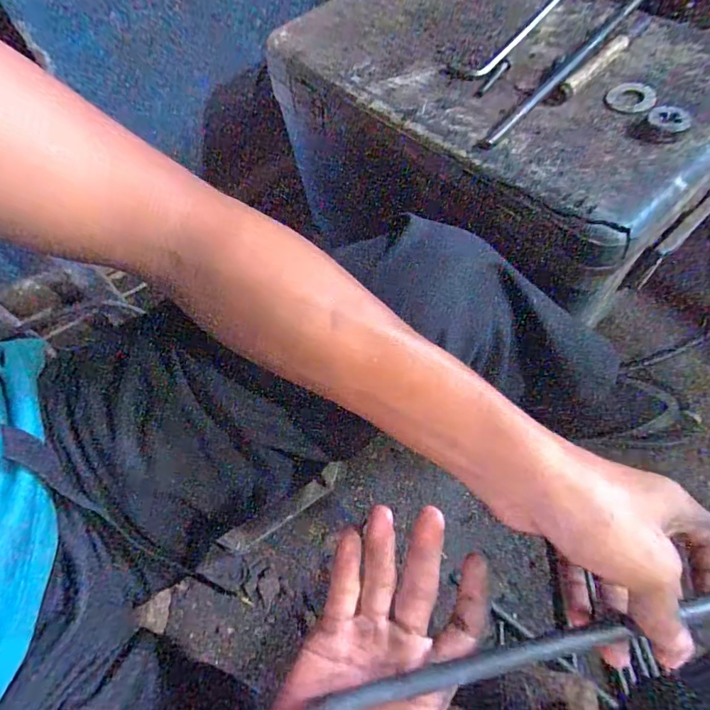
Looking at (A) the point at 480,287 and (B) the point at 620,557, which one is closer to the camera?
(B) the point at 620,557

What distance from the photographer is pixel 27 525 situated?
294 millimetres

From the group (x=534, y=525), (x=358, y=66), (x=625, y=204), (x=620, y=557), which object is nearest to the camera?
(x=620, y=557)

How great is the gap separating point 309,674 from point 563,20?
64.7 cm

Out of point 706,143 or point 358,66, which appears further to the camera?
point 358,66

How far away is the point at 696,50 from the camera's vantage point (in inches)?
18.18

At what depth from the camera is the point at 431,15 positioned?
549 mm

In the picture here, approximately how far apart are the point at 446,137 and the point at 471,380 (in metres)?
0.296

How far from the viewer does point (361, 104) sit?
477mm

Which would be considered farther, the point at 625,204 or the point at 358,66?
the point at 358,66

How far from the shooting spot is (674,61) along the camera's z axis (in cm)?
45.9

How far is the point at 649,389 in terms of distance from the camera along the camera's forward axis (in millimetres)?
685

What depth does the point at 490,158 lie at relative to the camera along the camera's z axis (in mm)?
413

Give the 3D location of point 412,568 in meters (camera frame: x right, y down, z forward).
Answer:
(0.032, 0.117, 0.250)

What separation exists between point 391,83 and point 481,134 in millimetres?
125

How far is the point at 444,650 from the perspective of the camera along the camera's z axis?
0.247 m

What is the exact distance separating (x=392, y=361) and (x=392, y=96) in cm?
36.1

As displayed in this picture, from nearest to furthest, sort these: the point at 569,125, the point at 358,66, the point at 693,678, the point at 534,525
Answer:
the point at 534,525, the point at 693,678, the point at 569,125, the point at 358,66

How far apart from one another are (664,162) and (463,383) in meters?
0.325

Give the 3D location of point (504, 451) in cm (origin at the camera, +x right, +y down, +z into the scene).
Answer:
(7.5, 4.8, 22.9)

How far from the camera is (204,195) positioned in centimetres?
25.3

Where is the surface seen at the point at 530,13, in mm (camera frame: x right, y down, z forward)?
(193, -375, 499)

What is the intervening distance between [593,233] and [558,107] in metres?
0.154
